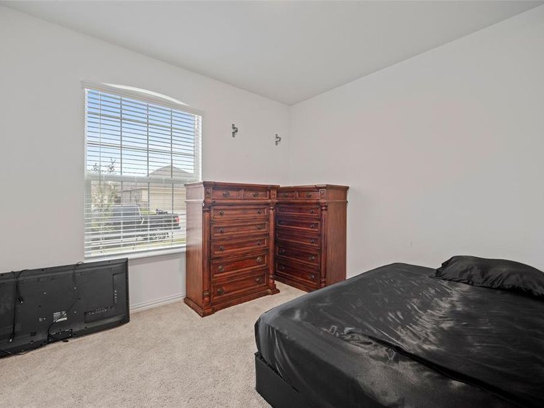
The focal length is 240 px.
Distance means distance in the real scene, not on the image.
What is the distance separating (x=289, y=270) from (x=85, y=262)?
93.6 inches

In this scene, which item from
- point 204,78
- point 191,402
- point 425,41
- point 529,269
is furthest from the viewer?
point 204,78

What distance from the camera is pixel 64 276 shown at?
2.03 metres

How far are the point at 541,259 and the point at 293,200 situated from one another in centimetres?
233

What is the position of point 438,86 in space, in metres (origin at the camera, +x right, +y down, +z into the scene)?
(1.71, -1.22, 2.62)

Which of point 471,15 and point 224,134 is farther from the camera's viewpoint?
point 224,134

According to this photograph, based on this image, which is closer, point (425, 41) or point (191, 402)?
point (191, 402)

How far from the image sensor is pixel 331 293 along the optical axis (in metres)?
1.68

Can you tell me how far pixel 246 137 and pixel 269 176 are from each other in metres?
0.72

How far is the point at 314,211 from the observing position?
3.12 m

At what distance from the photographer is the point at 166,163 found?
9.31ft

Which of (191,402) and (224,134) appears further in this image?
(224,134)

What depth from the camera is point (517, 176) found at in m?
2.22

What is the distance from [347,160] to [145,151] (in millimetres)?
2551

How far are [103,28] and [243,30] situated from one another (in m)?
1.30

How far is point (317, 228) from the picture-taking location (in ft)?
10.2

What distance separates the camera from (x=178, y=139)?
293cm

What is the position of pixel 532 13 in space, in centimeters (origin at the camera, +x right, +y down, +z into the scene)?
(215, -159, 216)

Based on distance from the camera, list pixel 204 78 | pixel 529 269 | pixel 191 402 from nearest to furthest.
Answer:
pixel 191 402 → pixel 529 269 → pixel 204 78

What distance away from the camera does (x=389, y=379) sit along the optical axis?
92 centimetres

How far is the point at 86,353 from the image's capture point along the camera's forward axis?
1.80 metres

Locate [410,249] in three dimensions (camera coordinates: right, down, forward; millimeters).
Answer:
(1530, 504, 2820)

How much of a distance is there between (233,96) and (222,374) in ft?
10.5
